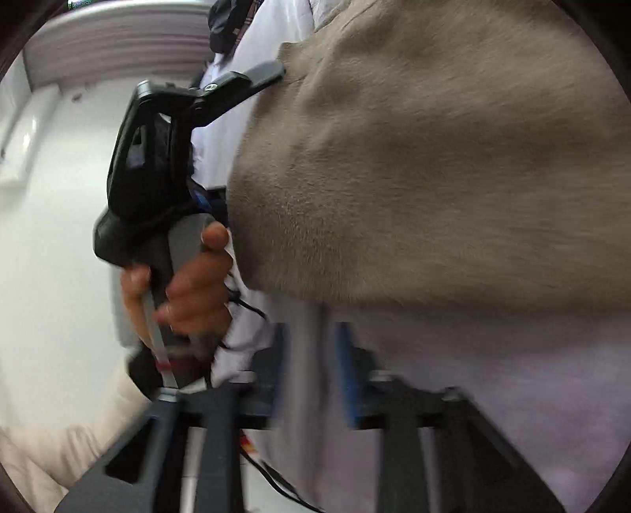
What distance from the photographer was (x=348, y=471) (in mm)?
140

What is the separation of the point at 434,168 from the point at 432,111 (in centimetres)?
2.6

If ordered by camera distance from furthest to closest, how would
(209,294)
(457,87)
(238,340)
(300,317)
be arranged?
(238,340) → (300,317) → (209,294) → (457,87)

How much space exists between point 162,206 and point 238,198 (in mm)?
63

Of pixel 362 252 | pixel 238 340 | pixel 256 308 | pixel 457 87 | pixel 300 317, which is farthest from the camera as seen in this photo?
pixel 238 340

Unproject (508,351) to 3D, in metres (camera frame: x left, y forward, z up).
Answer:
(-0.084, 0.071, -0.035)

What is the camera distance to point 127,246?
5.28 inches

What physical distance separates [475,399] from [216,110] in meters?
0.201

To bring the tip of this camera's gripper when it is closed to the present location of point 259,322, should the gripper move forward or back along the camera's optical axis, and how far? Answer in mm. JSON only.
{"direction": "forward", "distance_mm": 140}

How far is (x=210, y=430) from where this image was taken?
5.8cm

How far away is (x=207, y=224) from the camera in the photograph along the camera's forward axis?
0.156 metres

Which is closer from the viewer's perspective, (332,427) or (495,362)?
(495,362)

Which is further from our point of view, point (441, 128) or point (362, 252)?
point (362, 252)

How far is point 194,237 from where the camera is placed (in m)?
0.152

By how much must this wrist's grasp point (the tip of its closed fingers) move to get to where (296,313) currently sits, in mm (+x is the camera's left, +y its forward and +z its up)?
(12, 73, -2)

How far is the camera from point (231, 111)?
0.369 m

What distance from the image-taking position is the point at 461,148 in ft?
0.252

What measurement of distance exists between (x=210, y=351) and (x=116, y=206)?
12.0 centimetres

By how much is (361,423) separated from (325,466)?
157 mm

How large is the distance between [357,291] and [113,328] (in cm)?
159.6

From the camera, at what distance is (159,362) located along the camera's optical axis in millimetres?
148

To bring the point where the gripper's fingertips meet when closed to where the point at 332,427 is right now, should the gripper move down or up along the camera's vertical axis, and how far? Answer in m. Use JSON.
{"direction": "down", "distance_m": 0.087}

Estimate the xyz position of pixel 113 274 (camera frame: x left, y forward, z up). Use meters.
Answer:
(1.149, 1.083, -0.033)

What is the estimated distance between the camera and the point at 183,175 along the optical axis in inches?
5.19

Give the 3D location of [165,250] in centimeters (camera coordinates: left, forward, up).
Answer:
(10.2, 15.0, 1.3)

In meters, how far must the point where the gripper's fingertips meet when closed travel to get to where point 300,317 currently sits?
0.069

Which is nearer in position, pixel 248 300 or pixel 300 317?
pixel 300 317
